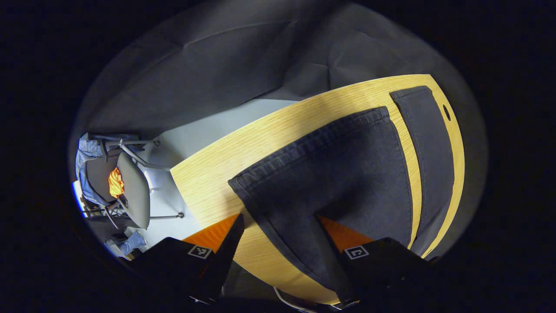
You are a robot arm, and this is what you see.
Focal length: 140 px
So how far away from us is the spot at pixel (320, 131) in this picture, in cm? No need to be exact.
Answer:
12 cm
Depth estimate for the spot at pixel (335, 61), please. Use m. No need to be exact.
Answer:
0.41 m
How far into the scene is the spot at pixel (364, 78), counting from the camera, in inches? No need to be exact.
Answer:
17 in
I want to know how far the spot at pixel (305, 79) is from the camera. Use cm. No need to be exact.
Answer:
59 cm
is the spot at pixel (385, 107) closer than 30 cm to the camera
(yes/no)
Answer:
yes
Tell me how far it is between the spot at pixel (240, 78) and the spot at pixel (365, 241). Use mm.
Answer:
657 mm
